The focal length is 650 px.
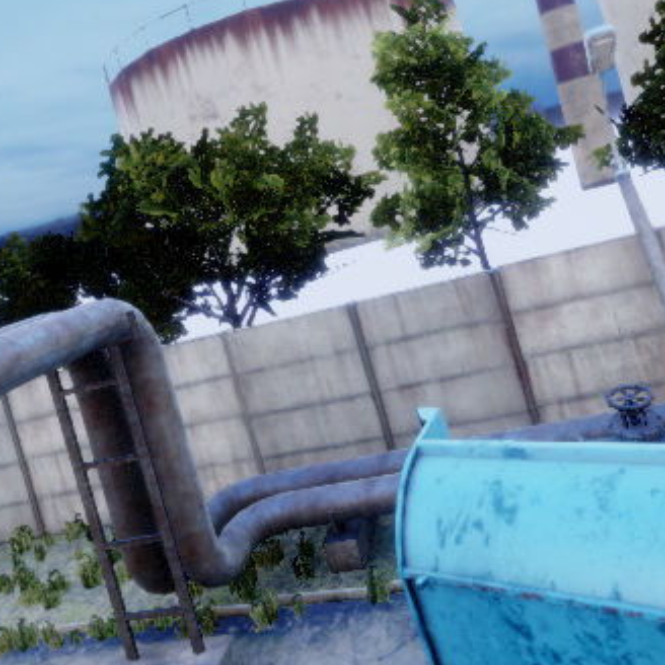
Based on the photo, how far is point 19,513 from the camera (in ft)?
53.8

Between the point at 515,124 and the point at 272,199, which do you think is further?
the point at 515,124

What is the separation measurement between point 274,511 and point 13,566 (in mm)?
7507

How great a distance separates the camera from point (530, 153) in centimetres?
1610

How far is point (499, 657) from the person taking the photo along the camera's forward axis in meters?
6.90

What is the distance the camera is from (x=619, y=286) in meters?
12.1

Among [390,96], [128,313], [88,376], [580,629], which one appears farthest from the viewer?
[390,96]

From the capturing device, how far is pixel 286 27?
72.2 m

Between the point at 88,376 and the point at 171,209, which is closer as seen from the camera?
the point at 88,376

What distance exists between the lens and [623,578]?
583cm

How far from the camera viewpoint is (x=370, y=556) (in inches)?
456

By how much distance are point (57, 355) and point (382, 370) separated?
291 inches

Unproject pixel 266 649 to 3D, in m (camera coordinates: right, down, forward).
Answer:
(-0.93, 4.30, 10.06)

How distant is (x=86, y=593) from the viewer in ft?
43.2

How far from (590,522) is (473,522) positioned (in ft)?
3.75

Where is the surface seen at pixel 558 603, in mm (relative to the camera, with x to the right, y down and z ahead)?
(1929, 2229, 6096)

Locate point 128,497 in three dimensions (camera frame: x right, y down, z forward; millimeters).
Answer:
(-2872, 2209, 9670)

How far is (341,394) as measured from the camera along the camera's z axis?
543 inches

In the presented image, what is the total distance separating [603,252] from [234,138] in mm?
8996

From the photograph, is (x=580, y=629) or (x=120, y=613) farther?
(x=120, y=613)

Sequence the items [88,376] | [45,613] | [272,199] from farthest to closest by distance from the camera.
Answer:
[272,199]
[45,613]
[88,376]

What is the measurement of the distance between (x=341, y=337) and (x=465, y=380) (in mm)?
2572

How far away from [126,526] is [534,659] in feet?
18.6
